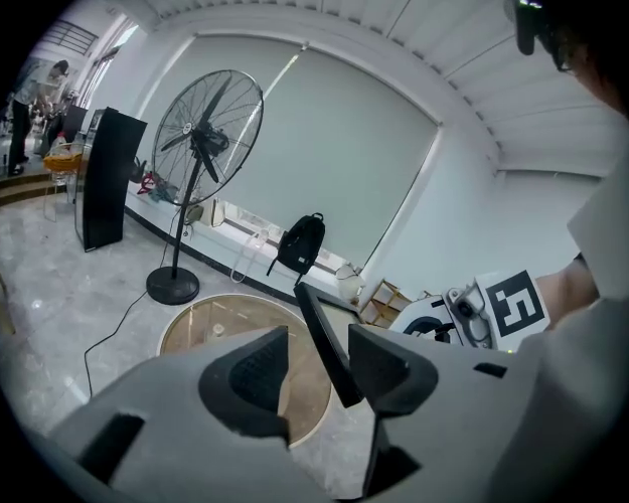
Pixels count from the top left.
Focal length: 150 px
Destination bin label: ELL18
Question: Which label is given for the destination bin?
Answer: The label is ELL18.

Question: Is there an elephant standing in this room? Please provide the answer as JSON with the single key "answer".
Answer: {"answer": "no"}

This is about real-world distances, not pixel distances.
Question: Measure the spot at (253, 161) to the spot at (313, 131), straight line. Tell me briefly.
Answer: Straight line: 0.63 metres.

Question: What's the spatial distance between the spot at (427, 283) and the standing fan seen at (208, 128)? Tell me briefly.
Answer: About 2.31 metres.

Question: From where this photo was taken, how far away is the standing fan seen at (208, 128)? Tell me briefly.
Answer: Approximately 0.56 metres.

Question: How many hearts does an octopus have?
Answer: An octopus has three hearts.

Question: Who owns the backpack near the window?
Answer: The photo does not show who owns the backpack, so I cannot tell.

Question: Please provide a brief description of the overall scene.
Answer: The photo shows a bright indoor room with pale walls and a grey floor, viewed through a wide-angle lens with gripper jaws in the foreground. A large black fan on a stand and a black backpack are near a covered window, with a round table closer to the camera. A person is visible in the background at the left, and part of another person appears at the right.

